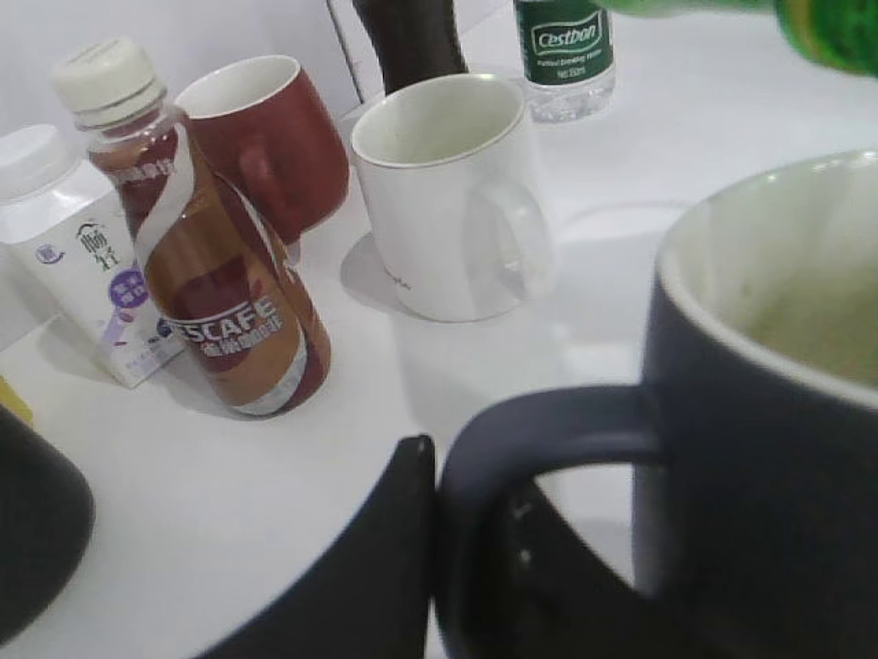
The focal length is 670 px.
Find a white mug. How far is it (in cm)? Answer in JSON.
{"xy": [453, 192], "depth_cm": 27.7}
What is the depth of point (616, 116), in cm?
43.2
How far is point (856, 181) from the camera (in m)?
0.118
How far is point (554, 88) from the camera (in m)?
0.431
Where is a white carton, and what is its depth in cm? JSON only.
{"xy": [82, 261], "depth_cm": 30.5}
